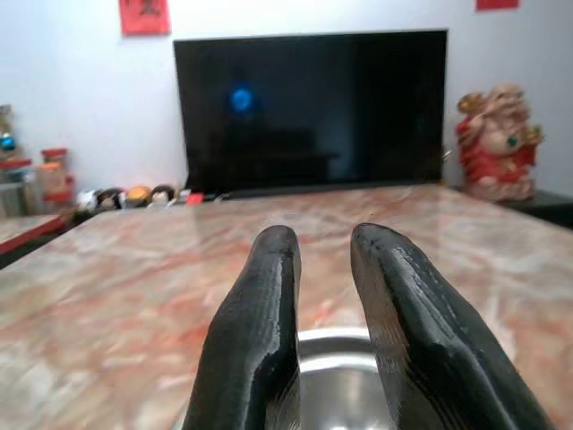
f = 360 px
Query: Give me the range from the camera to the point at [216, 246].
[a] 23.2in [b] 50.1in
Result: [a]
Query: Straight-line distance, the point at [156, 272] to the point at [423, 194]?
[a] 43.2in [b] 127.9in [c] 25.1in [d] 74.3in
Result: [c]
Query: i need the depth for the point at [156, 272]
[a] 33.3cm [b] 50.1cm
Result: [b]
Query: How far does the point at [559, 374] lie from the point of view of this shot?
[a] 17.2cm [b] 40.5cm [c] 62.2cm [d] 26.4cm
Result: [d]
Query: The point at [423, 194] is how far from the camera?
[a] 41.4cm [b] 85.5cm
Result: [b]
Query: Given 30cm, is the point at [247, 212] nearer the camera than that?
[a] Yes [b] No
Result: [b]
